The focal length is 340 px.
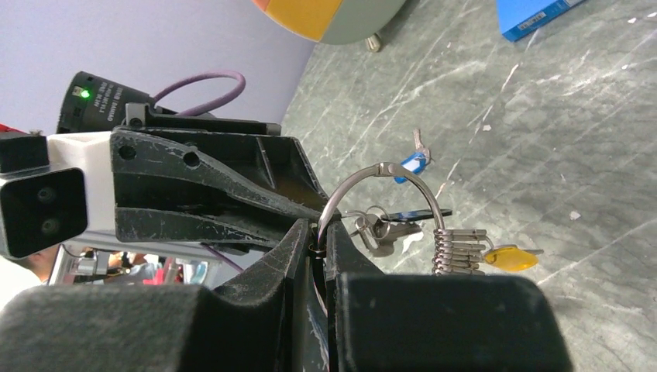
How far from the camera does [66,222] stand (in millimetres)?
176

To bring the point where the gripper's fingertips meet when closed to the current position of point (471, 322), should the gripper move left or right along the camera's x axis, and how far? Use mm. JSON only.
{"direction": "right", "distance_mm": 18}

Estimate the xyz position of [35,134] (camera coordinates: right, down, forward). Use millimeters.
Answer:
(-151, -25, 168)

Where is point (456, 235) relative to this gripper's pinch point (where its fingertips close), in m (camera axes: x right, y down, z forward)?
(0.068, 0.008, 0.022)

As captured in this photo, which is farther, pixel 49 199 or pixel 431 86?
pixel 431 86

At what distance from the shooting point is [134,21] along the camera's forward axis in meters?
0.605

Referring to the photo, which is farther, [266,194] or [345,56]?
[345,56]

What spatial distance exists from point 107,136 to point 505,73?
12.71 inches

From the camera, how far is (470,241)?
170 mm

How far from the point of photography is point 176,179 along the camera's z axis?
7.11 inches

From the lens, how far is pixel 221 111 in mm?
733

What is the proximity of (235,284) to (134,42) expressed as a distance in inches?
27.74

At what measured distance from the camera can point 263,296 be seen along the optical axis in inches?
2.56

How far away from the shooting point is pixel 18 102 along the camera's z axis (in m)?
0.588

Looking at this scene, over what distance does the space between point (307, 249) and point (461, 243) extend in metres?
0.081

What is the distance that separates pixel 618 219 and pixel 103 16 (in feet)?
2.512

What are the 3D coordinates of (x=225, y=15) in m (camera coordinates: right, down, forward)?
(-0.215, -0.330, 0.655)

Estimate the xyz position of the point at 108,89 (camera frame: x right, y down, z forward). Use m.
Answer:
(-0.160, -0.067, 0.236)

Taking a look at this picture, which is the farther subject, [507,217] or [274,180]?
[507,217]

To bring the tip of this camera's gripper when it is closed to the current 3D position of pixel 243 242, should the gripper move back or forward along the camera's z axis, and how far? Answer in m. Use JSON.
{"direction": "forward", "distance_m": 0.029}

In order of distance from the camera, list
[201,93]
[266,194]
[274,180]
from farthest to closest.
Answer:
[201,93]
[274,180]
[266,194]

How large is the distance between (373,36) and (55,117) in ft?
1.961

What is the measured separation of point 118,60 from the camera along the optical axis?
2.034 feet

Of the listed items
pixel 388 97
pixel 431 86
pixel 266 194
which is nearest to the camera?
pixel 266 194

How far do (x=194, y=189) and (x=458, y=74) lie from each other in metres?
0.299

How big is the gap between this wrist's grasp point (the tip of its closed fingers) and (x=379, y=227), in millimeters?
36

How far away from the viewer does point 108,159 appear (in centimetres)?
17.9
